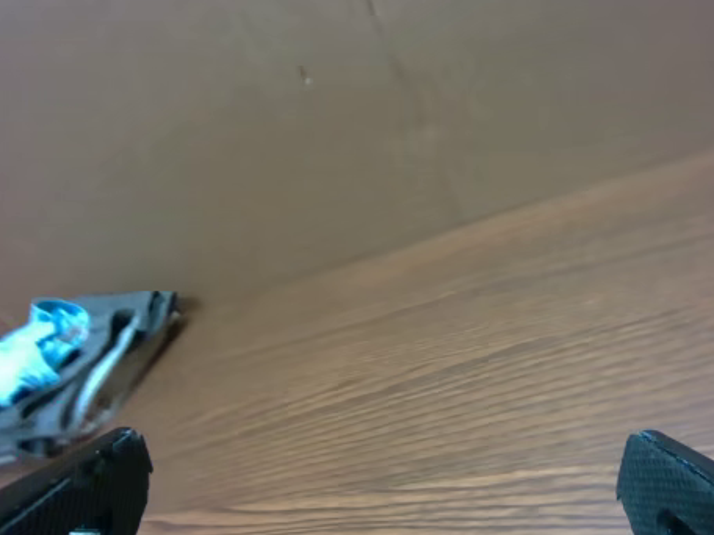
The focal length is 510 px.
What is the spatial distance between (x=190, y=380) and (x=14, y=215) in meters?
0.411

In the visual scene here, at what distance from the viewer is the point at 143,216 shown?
725 millimetres

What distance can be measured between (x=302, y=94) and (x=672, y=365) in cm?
45.8

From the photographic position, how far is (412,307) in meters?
0.521

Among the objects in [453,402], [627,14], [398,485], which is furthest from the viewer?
[627,14]

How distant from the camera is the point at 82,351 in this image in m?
0.665

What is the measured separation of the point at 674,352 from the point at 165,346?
0.642 metres

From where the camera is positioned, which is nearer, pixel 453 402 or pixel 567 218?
pixel 453 402

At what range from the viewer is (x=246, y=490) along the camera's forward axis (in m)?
0.400

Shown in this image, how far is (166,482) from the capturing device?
0.458 m

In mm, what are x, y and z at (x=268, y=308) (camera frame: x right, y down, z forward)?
(-117, 56, 689)

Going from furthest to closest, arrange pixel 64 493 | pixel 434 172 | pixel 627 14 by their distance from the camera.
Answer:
pixel 434 172, pixel 627 14, pixel 64 493

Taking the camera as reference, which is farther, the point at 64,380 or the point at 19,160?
the point at 19,160

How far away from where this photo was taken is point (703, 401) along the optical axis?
0.281 meters

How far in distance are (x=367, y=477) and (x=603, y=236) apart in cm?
31.0

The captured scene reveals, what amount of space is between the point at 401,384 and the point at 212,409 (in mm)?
221

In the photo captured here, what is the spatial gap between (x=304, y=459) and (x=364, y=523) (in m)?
0.091

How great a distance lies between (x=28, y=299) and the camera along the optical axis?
0.878m

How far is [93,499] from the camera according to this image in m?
0.080

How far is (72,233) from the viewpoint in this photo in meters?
0.771

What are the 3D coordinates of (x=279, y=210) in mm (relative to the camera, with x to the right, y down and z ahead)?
(-100, -75, 673)

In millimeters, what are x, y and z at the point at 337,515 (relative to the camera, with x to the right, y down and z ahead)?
(-13, 165, 337)
